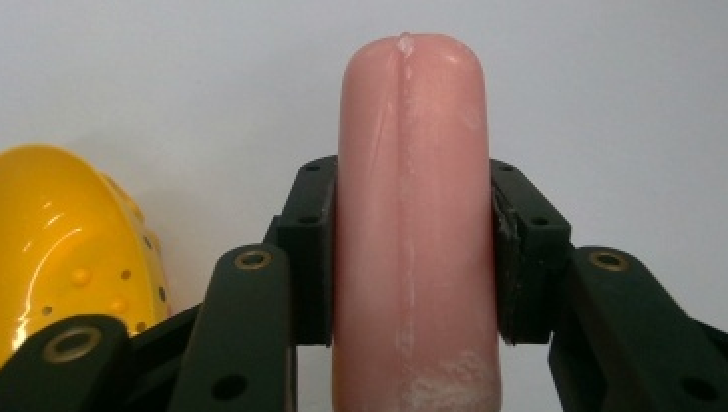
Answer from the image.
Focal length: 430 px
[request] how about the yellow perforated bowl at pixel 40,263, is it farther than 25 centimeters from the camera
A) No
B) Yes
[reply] A) No
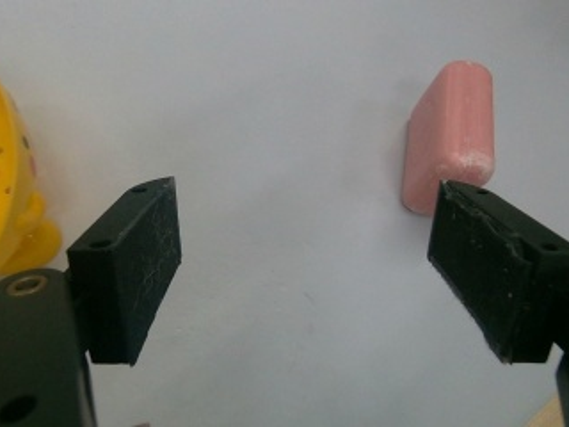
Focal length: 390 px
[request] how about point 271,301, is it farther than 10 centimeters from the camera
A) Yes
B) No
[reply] A) Yes
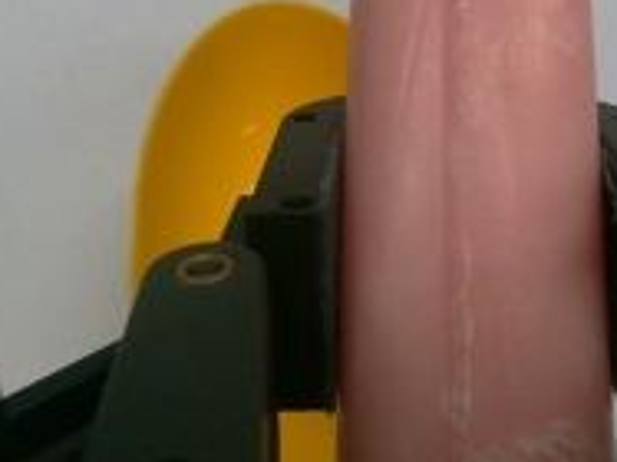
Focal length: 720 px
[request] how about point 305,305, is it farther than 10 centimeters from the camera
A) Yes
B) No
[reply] B) No
